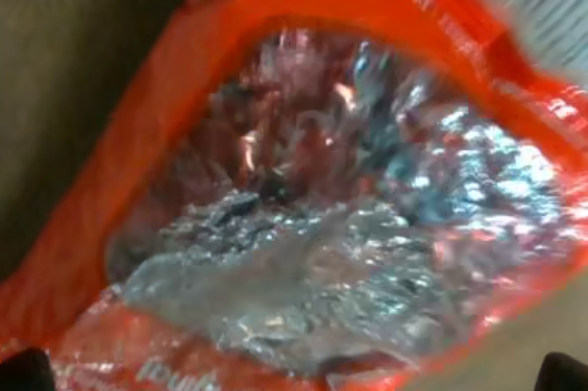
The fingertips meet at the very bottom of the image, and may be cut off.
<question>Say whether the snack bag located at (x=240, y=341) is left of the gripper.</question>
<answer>yes</answer>
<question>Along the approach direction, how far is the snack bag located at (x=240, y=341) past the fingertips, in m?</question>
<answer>0.019m</answer>
